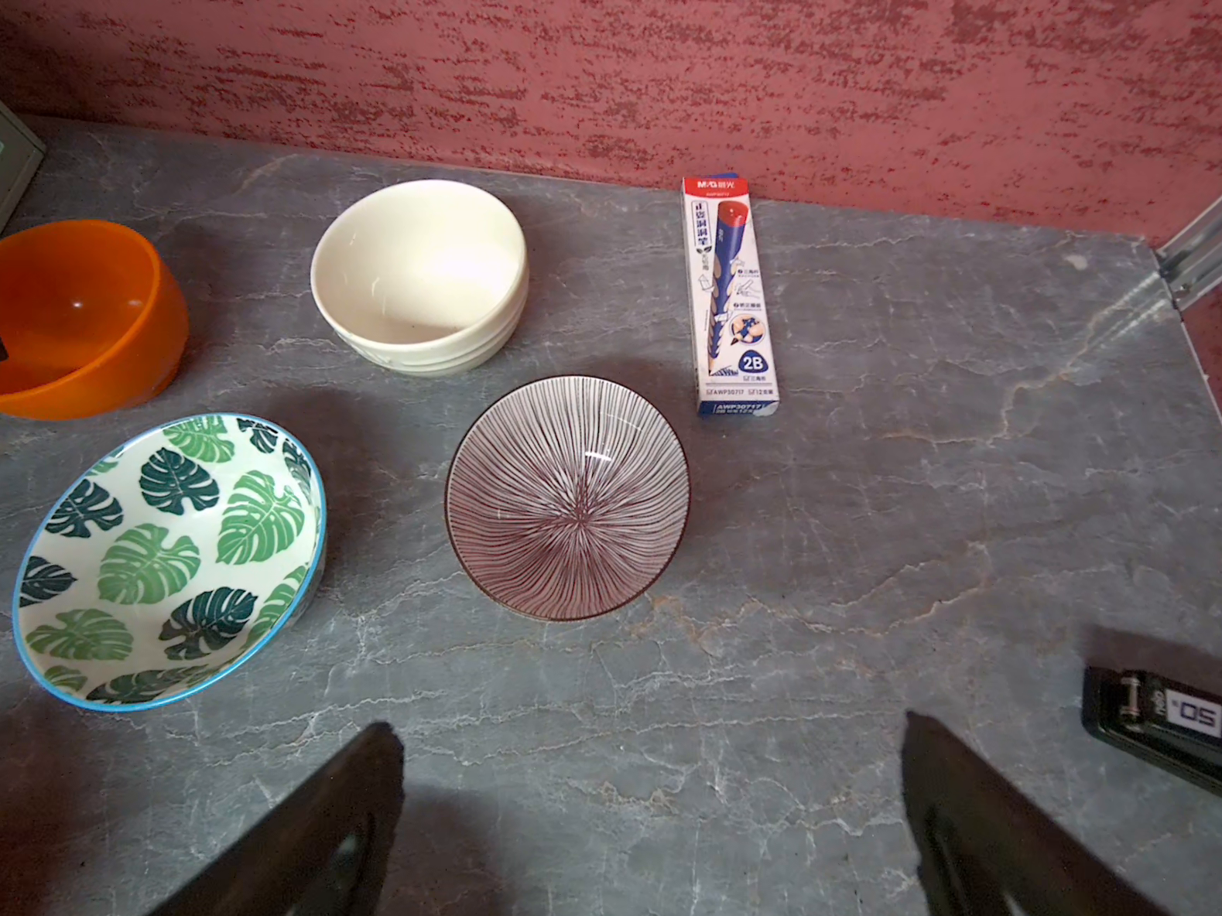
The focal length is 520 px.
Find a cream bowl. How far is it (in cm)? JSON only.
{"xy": [422, 253], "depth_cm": 32.7}
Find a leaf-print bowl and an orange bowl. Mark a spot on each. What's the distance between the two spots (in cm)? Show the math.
Leaf-print bowl: pixel (174, 558), depth ≈ 26.4 cm
Orange bowl: pixel (71, 288), depth ≈ 30.8 cm
Offset across the image ≈ 17.4 cm
Depth offset = 30.8 − 26.4 = 4.4 cm
Straight-line distance = √(offset across the image² + depth offset²) = √(17.4² + 4.4²) = 17.9 cm
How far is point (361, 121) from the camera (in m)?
0.415
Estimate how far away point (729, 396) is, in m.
0.315
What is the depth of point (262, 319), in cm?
34.2
